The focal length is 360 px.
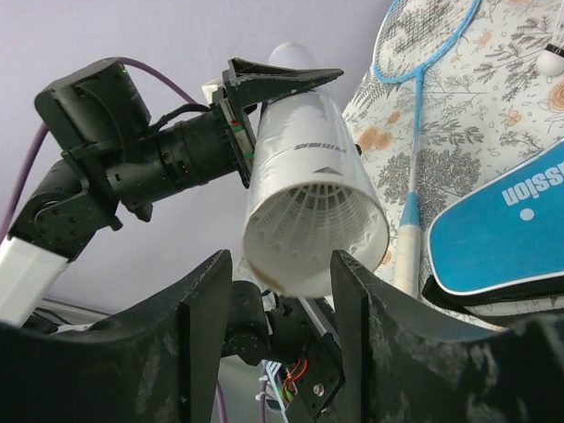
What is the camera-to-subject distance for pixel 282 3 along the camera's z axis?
2.047 feet

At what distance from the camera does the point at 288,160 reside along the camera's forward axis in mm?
171

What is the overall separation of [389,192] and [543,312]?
0.242 metres

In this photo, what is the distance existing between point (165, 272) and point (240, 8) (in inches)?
20.32

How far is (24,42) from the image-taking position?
533mm

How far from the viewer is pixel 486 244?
323 mm

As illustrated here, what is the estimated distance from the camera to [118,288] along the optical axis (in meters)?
0.732

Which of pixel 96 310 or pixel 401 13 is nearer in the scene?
pixel 401 13

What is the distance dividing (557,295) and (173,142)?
32.2 centimetres

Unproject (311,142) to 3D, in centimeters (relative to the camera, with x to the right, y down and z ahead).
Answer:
(1.5, -3.5, 18.3)

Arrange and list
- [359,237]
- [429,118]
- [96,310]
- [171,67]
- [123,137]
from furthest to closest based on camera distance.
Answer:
1. [96,310]
2. [171,67]
3. [429,118]
4. [123,137]
5. [359,237]

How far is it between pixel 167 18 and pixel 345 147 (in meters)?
0.526

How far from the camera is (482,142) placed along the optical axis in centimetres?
39.3

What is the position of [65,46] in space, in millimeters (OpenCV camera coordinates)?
(-330, -251, 550)

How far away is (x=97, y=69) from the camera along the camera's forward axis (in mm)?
262

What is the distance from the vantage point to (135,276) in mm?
734

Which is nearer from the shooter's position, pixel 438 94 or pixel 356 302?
pixel 356 302

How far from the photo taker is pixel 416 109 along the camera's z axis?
0.494 metres

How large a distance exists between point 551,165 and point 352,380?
11.58 inches

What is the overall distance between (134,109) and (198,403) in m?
0.246

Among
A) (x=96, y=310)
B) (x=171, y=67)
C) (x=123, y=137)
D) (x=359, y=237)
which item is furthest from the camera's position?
(x=96, y=310)

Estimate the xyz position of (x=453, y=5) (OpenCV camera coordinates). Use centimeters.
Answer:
(25.0, -30.2, 52.6)

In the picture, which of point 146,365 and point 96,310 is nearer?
point 146,365
